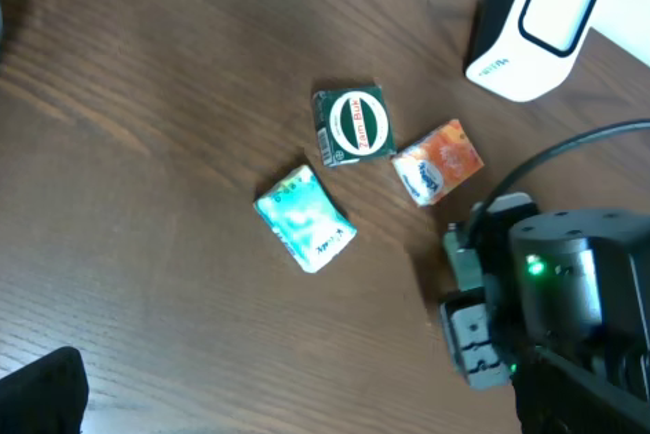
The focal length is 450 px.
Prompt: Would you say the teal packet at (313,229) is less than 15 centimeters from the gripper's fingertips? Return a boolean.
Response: false

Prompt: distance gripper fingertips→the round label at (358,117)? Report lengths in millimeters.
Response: 325 millimeters

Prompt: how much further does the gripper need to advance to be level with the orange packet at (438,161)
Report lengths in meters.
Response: 0.323 meters

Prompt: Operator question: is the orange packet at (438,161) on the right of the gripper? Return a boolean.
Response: true

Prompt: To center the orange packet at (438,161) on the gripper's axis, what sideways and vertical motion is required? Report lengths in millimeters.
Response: right by 131 millimeters, down by 65 millimeters

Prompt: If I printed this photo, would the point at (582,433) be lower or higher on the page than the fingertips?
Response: lower

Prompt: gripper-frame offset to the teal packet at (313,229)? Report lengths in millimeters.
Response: right by 13 millimeters, down by 97 millimeters, forward by 251 millimeters

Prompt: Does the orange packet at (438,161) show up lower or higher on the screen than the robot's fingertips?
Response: higher

